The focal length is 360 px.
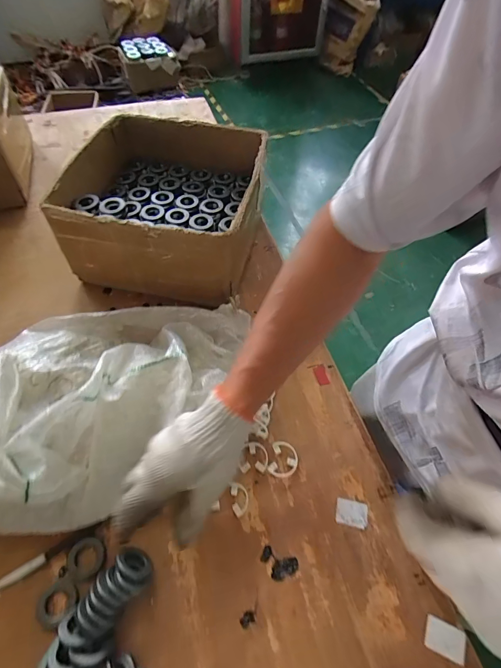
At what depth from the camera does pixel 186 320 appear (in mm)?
551

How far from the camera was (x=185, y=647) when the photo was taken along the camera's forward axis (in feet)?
1.274

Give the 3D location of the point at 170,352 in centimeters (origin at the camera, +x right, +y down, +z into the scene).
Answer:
(-10.5, 2.4, 46.6)

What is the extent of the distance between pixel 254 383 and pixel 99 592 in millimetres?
296

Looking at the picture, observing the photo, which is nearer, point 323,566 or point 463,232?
point 323,566

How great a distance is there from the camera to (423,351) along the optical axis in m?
0.444

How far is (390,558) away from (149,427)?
34.4 cm

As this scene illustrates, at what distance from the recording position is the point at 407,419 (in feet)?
1.541

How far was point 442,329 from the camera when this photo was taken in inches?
15.14

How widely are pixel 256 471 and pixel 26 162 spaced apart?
0.969m

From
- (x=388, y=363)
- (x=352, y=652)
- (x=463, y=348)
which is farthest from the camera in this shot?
(x=388, y=363)

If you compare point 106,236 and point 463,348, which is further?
point 106,236

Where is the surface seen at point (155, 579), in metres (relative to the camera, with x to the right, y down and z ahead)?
(-0.113, 0.291, 0.420)

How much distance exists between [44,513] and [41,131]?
103.1 centimetres

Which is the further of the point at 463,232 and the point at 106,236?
the point at 463,232

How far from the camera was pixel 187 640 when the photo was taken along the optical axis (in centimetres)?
39.2

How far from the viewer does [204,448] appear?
0.323 meters

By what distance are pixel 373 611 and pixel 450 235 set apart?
0.988 metres

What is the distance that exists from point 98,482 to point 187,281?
330mm

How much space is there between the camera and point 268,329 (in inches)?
13.59

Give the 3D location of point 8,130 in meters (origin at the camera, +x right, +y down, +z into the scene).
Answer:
(-0.636, -0.534, 0.922)

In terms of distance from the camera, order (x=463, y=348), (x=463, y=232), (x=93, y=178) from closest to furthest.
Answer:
(x=463, y=348), (x=93, y=178), (x=463, y=232)

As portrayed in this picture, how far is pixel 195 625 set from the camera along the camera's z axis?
0.399m
